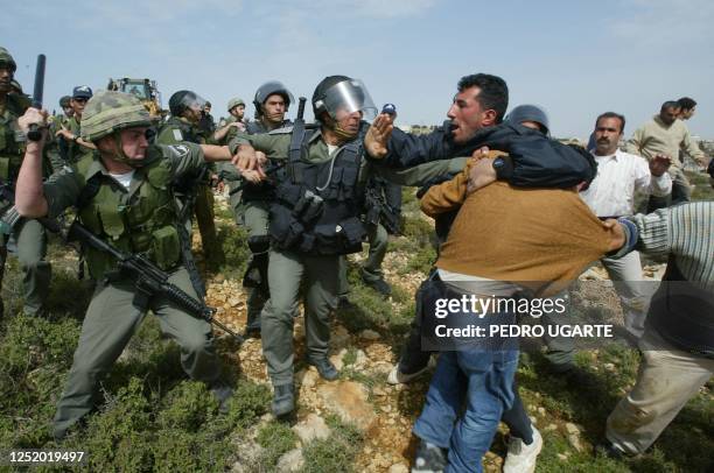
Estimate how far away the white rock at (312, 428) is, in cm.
311.5
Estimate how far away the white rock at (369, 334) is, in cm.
435.2
